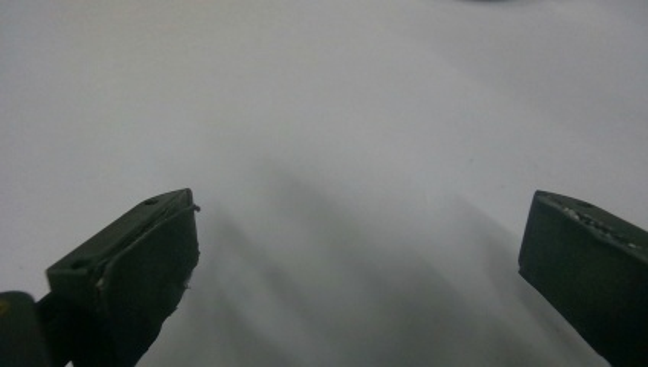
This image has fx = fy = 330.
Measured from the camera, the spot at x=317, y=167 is 137 mm away.
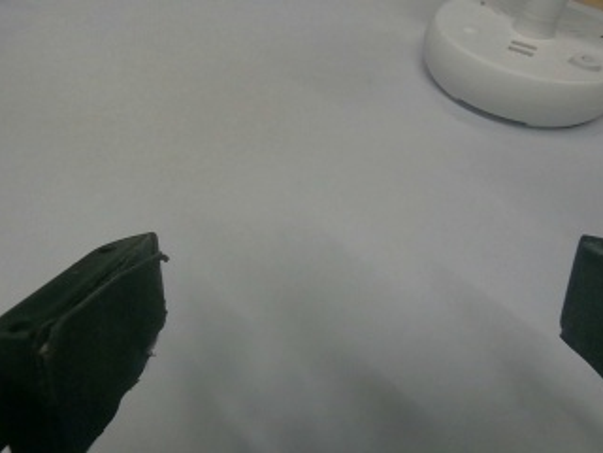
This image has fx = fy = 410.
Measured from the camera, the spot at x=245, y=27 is 279 mm away.
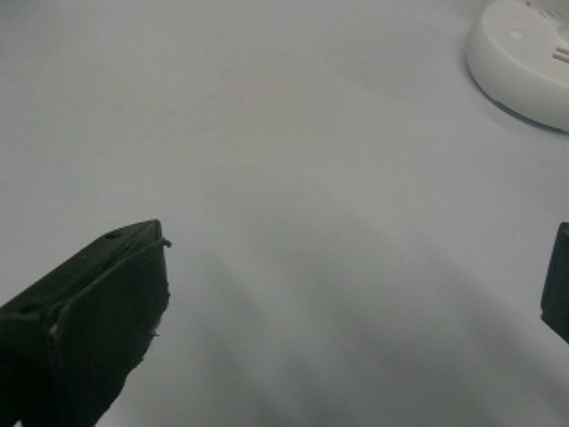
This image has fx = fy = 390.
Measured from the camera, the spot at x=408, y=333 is 145 mm away.
